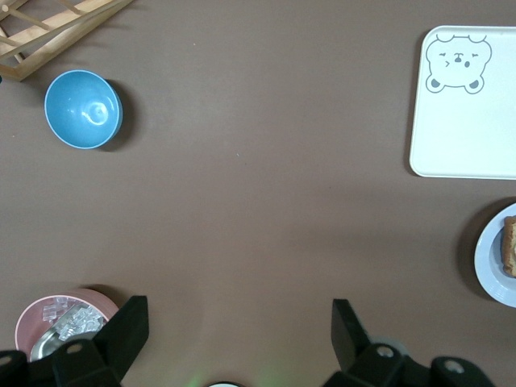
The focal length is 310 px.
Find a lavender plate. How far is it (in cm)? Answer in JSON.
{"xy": [491, 259], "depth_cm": 59.5}
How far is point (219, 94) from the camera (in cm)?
58.2
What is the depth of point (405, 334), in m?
0.65
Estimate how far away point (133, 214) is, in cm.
62.5
